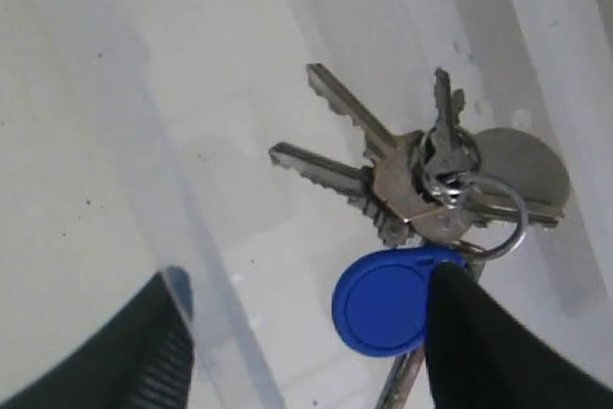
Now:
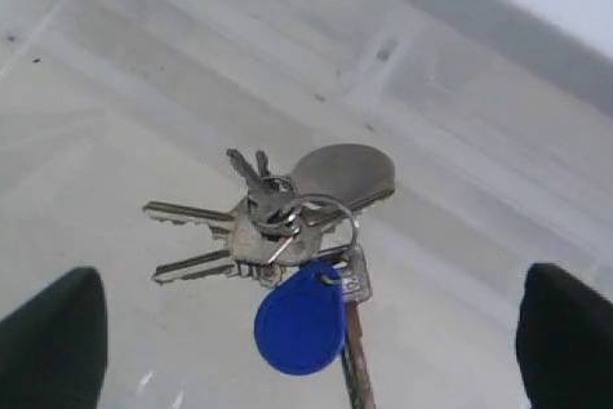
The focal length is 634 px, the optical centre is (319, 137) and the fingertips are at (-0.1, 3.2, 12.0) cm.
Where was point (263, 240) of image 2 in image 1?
[413, 192]
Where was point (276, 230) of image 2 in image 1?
[438, 193]
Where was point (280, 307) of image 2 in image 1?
[383, 274]
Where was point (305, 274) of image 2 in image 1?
[430, 254]
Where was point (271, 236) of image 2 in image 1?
[427, 195]
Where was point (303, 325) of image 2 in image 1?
[394, 308]
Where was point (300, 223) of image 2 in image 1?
[461, 200]
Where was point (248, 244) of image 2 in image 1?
[398, 187]
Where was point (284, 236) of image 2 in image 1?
[439, 203]
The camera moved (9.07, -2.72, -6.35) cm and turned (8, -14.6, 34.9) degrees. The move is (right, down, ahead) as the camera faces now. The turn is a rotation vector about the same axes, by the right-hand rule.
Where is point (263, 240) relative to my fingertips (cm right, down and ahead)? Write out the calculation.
In image 1: (413, 192)
Lens distortion: small
With the camera's turn undone = (413, 192) rotated by (-8, 14.6, -34.9) degrees = (626, 164)
Disparity in x = 626 - 263 = 363 px
Pixels from centre = 626 - 319 = 307 px
Depth = (focal length * move right - pixels from centre * move ahead) / disparity = (634 * 9.07 - 307 * (-6.35)) / 363 = (5750.38 - (-1949.45)) / 363 = 7699.83 / 363 = 21.2 cm
Right of the camera = (x - centre x) * depth / focal length = (263 - 319) * 21.2 / 634 = -1.9 cm
Down from the camera = (y - centre y) * depth / focal length = (240 - 137) * 21.2 / 634 = 3.4 cm
From the fingertips = (right, down, depth) - fingertips = (-1.9, 3.4, 21.2) - (-0.1, 3.2, 12.0) = (-1.8, 0.2, 9.2) cm
Between the fingers? no
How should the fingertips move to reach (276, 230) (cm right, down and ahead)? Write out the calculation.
In image 1: (438, 193)
Lens distortion: small
With the camera's turn undone = (438, 193) rotated by (-8, 14.6, -34.9) degrees = (651, 149)
Disparity in x = 651 - 276 = 375 px
Pixels from centre = 651 - 319 = 332 px
Depth = (focal length * move right - pixels from centre * move ahead) / disparity = (634 * 9.07 - 332 * (-6.35)) / 375 = (5750.38 - (-2108.2)) / 375 = 7858.58 / 375 = 21.0 cm
Right of the camera = (x - centre x) * depth / focal length = (276 - 319) * 21.0 / 634 = -1.4 cm
Down from the camera = (y - centre y) * depth / focal length = (230 - 137) * 21.0 / 634 = 3.1 cm
From the fingertips = (right, down, depth) - fingertips = (-1.4, 3.1, 21.0) - (-0.1, 3.2, 12.0) = (-1.3, -0.1, 9.0) cm
Between the fingers? no
